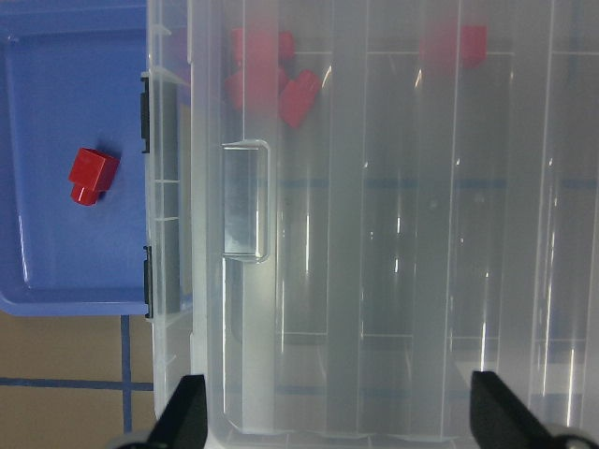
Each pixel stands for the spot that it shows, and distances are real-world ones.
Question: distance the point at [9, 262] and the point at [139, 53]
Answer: About 27.0 cm.

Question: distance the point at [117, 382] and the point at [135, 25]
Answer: About 39.5 cm.

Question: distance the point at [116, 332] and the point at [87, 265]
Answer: About 8.3 cm.

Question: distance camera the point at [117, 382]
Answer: About 50.1 cm.

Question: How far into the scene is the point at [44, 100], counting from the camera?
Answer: About 47.3 cm.

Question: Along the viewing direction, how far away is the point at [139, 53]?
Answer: About 46.2 cm.

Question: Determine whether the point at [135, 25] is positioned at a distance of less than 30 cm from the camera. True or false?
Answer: False.

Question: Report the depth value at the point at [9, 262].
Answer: About 47.9 cm.

